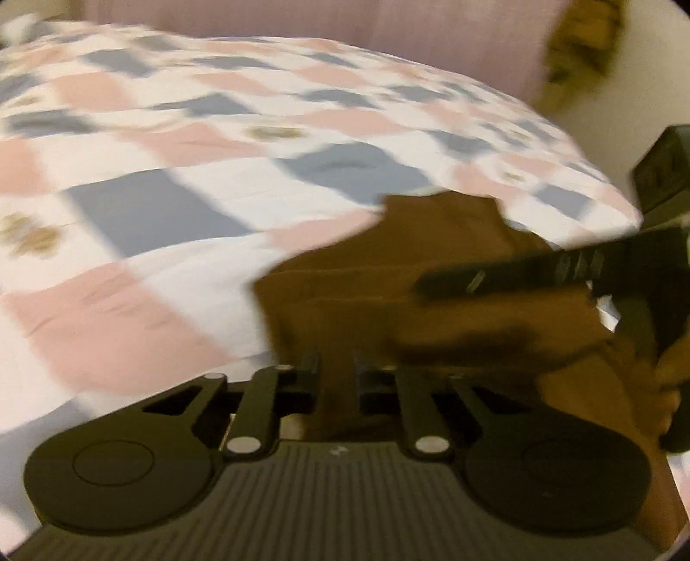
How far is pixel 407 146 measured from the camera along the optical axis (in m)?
0.466

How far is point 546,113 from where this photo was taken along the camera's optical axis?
65.88 inches

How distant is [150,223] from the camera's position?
0.266 metres

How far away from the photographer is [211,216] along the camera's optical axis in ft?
0.977

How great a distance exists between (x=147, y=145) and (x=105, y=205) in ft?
0.390

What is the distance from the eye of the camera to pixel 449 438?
0.063 meters

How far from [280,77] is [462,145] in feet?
1.296

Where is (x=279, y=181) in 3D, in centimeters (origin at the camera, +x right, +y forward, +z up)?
(-7.1, 36.1, 11.6)

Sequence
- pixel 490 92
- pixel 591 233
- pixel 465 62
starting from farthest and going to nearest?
pixel 465 62
pixel 490 92
pixel 591 233

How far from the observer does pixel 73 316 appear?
19.0 cm

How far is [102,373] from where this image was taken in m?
0.175

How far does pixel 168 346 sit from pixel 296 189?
229 millimetres

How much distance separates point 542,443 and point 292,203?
33.2 cm

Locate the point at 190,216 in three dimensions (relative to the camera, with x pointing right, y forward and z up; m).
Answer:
(-0.146, 0.288, 0.063)

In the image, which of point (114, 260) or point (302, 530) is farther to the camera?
point (114, 260)

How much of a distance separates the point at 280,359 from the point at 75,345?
16.4 centimetres

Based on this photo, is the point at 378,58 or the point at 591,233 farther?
the point at 378,58

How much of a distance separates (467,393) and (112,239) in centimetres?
30.0

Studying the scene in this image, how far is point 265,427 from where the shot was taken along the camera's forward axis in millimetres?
68

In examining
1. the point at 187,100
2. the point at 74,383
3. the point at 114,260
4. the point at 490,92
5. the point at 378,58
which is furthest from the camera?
the point at 490,92

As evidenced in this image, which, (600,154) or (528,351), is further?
(600,154)

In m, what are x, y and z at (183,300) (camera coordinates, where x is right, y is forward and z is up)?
(-0.125, 0.237, -0.016)

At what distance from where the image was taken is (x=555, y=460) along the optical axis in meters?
0.048
